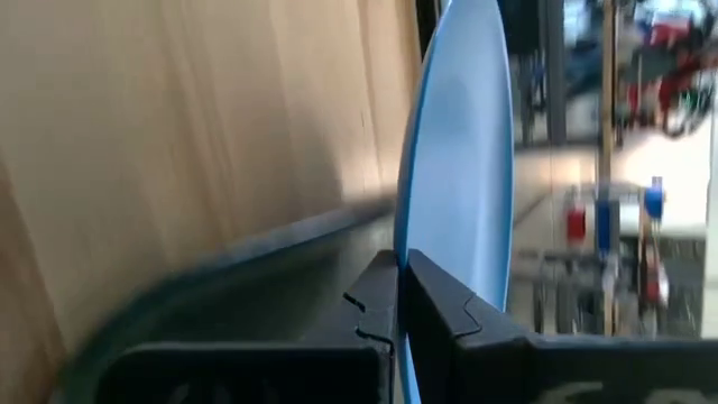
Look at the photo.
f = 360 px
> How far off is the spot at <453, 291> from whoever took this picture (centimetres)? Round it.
Roughly 8 cm from the viewpoint.
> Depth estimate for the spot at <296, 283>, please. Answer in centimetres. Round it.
23 cm from the camera.
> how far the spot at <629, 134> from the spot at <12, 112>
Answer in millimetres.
Looks like 3385 mm.
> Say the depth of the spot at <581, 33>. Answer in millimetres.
2506 mm, roughly.
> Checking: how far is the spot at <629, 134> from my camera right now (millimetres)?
Close to 2714 mm.
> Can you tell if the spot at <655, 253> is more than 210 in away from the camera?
No
